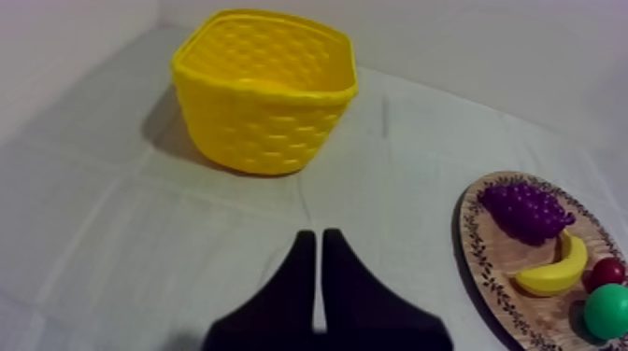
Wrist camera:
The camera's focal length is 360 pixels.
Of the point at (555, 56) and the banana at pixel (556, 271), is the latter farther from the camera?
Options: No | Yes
No
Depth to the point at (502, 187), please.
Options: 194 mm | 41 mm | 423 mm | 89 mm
423 mm
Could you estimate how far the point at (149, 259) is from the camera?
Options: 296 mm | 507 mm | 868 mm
296 mm
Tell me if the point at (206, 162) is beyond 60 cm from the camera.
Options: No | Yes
No
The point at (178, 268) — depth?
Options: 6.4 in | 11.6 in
11.6 in
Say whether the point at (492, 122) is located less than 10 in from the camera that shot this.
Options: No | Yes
No
